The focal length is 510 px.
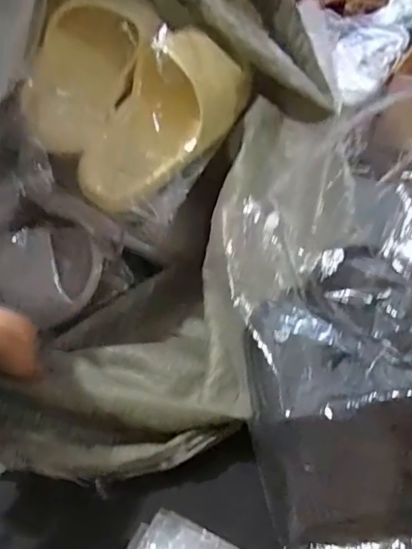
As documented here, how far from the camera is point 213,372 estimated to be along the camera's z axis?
0.489 metres

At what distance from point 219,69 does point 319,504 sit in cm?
46.2

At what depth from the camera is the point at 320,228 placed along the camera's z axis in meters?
0.540

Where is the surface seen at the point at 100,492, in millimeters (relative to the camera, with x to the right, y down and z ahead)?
(-96, 198, 422)

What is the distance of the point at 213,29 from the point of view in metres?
0.635

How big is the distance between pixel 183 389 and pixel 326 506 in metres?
0.203

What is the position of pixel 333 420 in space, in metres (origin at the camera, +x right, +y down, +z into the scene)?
(0.091, 0.108, 0.359)

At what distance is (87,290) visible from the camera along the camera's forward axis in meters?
0.593

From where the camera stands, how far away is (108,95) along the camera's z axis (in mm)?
605

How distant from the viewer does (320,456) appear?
1.177 ft

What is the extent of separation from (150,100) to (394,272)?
1.058 feet

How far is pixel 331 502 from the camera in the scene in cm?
34.6

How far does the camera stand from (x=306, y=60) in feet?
2.200

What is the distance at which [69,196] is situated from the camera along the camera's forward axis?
59.3cm

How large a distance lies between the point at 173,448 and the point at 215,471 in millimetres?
47

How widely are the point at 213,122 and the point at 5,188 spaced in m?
0.230

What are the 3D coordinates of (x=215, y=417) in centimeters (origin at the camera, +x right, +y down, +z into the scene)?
(0.8, 13.1, 44.3)
